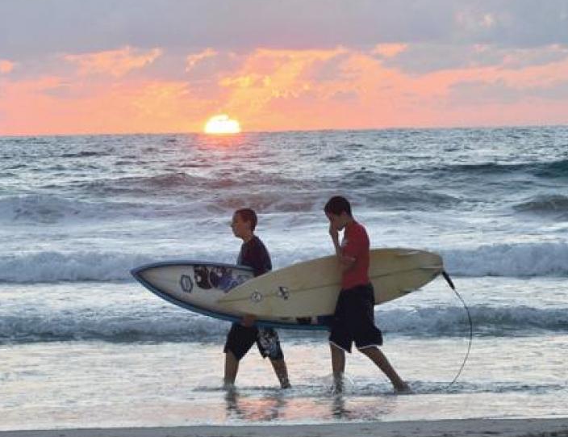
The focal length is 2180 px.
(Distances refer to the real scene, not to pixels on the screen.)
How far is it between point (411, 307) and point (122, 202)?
32.4m

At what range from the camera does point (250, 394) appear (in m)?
16.8

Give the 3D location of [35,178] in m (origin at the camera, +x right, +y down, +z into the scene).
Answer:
(-8.32, -1.35, 72.81)

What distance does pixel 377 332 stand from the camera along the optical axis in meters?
16.6

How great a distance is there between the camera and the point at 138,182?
65.2 m

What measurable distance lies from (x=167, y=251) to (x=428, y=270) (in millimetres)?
19006

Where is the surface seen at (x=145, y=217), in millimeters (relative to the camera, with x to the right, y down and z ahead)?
(-3242, -19, 51062)

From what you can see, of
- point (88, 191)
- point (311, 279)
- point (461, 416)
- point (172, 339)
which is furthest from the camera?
point (88, 191)

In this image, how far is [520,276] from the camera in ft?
104

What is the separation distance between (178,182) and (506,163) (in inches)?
546

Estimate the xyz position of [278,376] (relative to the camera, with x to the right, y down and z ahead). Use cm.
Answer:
(-4, 124, 1714)

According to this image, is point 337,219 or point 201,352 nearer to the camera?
point 337,219

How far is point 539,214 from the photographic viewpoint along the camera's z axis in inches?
1987

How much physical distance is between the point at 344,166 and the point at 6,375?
59.9 metres

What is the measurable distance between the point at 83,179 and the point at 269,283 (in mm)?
52486

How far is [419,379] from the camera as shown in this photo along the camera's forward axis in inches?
713

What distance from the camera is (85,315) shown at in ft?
80.2

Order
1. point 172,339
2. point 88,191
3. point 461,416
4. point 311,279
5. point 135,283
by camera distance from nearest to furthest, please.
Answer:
point 461,416, point 311,279, point 172,339, point 135,283, point 88,191

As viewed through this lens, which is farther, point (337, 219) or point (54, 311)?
point (54, 311)

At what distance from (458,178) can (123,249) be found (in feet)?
93.7

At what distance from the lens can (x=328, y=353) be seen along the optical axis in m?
20.8

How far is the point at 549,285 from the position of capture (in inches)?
1166

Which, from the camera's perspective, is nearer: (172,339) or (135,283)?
(172,339)
